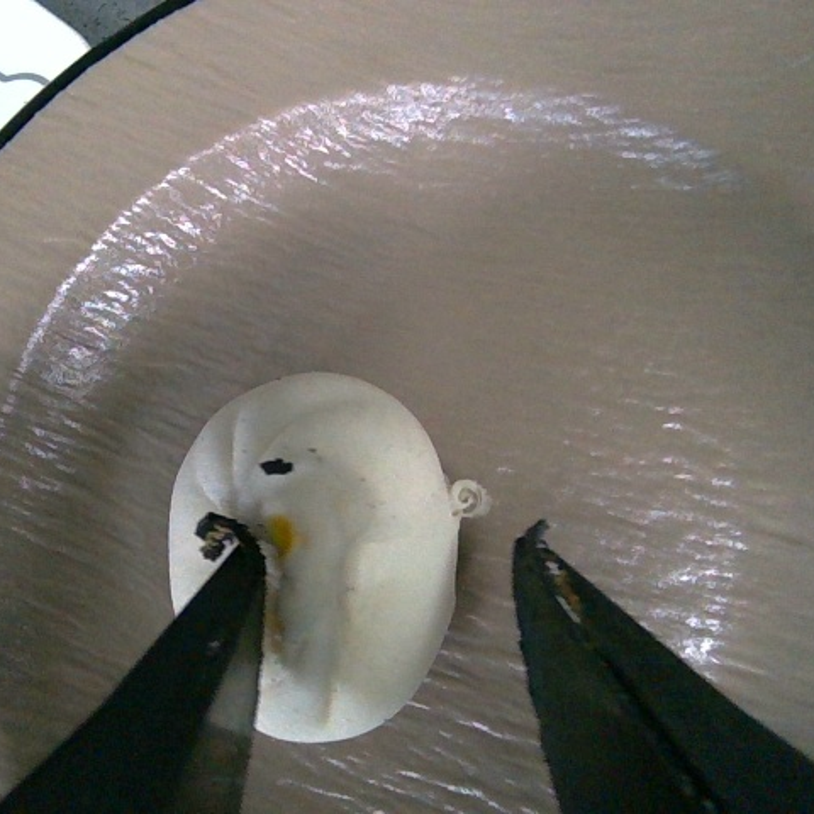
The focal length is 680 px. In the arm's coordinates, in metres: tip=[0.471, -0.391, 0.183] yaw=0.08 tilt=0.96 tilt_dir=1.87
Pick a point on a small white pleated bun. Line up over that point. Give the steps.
Small white pleated bun: pixel (338, 494)
Going straight down, the gripper lands at: (377, 559)
Gap right in the picture ≈ -0.004 m
Gap up in the picture ≈ 0.006 m
Picture right, in the arm's axes = (cos(yaw), sin(yaw)) = (cos(0.08), sin(0.08)) = (0.997, 0.080)
Picture up, in the arm's axes = (-sin(yaw), cos(yaw)) = (-0.080, 0.997)
Move = gap right × picture right + gap up × picture up = -0.004 × (0.997, 0.080) + 0.006 × (-0.080, 0.997) = (-0.004, 0.006) m
Goal = tip + move = (0.471, -0.391) + (-0.004, 0.006) = (0.467, -0.385) m
Length of the move = √((-0.004)² + 0.006²) = 0.007 m
Lined up before the move (within 0.02 m)? 0.007 < 0.02, so yes
